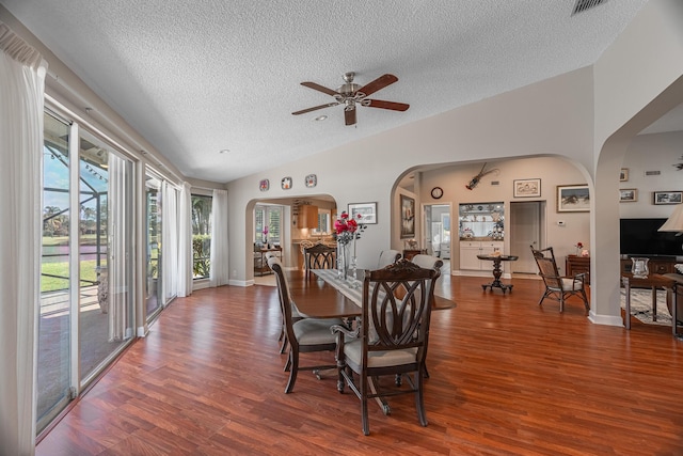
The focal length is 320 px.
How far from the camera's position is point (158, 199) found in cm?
498

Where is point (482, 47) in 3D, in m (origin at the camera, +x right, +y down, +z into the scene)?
(1.43, -1.82, 3.19)

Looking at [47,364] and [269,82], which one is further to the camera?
[269,82]

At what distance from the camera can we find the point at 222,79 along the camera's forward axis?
2.91 m

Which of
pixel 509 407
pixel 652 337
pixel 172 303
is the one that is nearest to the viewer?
pixel 509 407

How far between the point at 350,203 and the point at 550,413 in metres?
4.18

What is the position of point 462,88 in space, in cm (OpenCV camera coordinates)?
(159, -183, 414)

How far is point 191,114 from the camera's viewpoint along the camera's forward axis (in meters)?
3.54

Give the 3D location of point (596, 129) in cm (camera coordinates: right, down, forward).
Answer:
(328, -127, 407)

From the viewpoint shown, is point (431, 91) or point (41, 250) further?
point (431, 91)

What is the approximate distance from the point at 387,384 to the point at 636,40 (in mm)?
3878

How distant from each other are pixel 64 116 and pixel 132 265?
1871mm

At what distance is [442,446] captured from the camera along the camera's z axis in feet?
6.04

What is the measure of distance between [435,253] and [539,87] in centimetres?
678

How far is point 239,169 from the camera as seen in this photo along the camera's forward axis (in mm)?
6359

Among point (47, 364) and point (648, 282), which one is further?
point (648, 282)

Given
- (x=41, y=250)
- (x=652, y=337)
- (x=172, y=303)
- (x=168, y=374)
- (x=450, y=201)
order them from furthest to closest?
(x=450, y=201)
(x=172, y=303)
(x=652, y=337)
(x=168, y=374)
(x=41, y=250)

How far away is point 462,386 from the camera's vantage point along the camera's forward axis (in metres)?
2.56

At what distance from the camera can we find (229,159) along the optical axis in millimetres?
5574

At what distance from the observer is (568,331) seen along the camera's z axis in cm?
389

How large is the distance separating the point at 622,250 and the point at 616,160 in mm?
3765

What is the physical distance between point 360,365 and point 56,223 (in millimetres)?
2409

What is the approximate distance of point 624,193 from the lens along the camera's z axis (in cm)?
662
